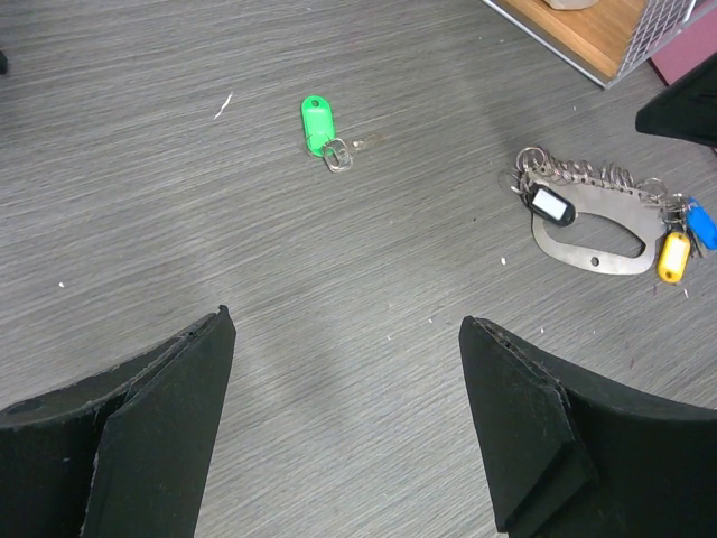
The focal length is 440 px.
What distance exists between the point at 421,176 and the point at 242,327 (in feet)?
0.577

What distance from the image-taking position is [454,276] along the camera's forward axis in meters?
0.332

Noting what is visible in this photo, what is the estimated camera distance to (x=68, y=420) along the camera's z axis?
0.206 ft

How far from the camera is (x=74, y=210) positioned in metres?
0.272

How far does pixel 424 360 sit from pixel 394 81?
22.2cm

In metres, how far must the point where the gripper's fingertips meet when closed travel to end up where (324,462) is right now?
0.169

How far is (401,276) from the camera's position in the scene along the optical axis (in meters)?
0.321

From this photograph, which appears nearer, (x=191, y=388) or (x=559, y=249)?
(x=191, y=388)

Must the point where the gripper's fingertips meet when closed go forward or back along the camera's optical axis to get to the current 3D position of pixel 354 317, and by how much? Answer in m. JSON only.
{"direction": "forward", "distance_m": 0.156}

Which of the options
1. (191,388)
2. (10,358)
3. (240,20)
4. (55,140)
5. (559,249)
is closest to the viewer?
(191,388)

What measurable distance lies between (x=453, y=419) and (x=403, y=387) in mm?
43

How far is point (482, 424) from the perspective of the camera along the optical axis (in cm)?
12.8

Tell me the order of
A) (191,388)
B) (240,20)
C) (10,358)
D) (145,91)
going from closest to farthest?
(191,388) < (10,358) < (145,91) < (240,20)

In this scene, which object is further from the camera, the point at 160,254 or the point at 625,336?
the point at 625,336

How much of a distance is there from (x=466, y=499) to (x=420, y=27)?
1.222 feet

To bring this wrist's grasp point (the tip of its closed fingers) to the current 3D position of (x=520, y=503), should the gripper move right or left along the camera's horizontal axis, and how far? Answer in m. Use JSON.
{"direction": "right", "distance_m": 0.040}

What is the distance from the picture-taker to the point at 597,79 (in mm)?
410

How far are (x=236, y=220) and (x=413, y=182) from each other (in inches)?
5.36

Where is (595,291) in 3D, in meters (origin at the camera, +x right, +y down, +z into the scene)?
(0.197, 0.017, 0.364)

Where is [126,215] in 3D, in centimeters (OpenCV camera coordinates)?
(-14.9, -3.6, 28.0)

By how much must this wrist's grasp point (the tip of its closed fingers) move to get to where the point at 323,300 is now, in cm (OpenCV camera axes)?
(-2.2, 0.2, 15.3)

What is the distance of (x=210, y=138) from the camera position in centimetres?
30.4

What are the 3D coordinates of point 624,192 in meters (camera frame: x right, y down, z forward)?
(0.240, -0.072, 0.395)

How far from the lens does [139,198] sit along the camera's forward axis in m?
0.284

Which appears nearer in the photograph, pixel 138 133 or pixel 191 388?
pixel 191 388

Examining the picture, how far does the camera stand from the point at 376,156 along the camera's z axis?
0.336 meters

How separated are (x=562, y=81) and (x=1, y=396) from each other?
48.6 cm
